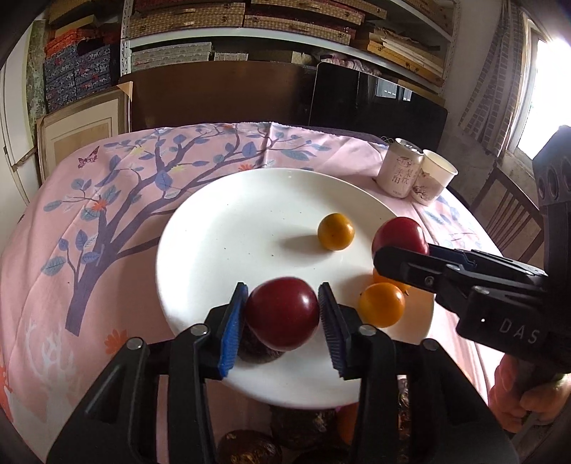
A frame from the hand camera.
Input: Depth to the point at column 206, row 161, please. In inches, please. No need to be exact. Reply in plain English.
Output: From where the picture was taken, the point at column 206, row 161 is about 13 in away.
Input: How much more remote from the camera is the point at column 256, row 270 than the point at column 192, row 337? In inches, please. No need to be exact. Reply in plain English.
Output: From the camera, the point at column 256, row 270 is more distant than the point at column 192, row 337 by 5 in.
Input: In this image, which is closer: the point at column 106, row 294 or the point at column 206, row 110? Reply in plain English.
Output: In the depth comparison of the point at column 106, row 294 and the point at column 206, row 110, the closer one is the point at column 106, row 294.
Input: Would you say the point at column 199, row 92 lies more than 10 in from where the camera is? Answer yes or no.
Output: Yes.
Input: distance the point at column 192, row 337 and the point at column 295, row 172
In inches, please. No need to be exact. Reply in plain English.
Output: Going straight from the point at column 192, row 337 to the point at column 295, row 172 covers 9 in.
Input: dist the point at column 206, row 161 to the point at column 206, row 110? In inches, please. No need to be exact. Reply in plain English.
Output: As the crow flies, the point at column 206, row 161 to the point at column 206, row 110 is 29 in.
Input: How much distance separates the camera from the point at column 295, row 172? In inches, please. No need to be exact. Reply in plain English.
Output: The camera is separated from the point at column 295, row 172 by 11 in.
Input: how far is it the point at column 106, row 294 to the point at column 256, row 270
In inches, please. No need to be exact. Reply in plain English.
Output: The straight-line distance between the point at column 106, row 294 and the point at column 256, row 270 is 6 in.
